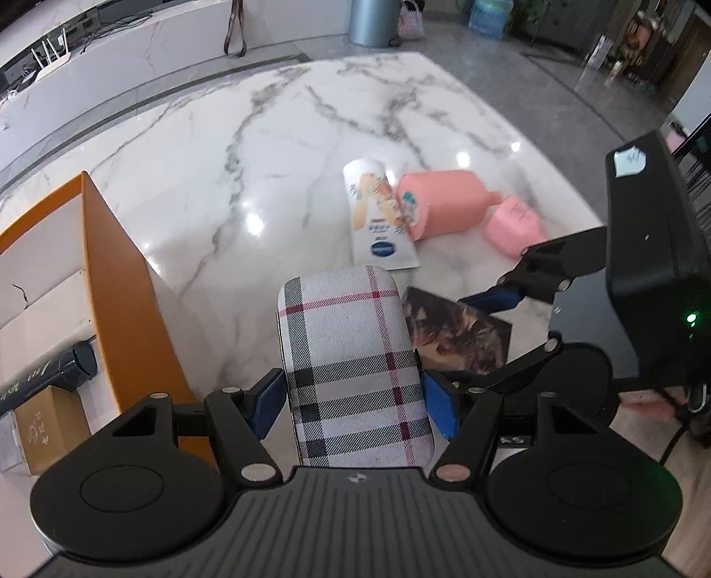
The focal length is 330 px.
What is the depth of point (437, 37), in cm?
149.6
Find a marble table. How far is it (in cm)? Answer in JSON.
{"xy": [266, 177], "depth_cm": 31.7}
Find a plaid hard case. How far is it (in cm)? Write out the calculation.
Location: (355, 355)
Edges: (288, 384), (415, 361)
Size in the image = sqrt((415 - 288)^2 + (384 - 361)^2) = 129 px
Physical size ≈ 5.6 cm
Depth = focal length * physical size / size in the image = 330 * 5.6 / 129 = 14.3 cm
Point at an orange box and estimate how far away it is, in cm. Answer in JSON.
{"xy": [129, 293], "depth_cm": 18.3}
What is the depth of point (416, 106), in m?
0.403
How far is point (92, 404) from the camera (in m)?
0.199
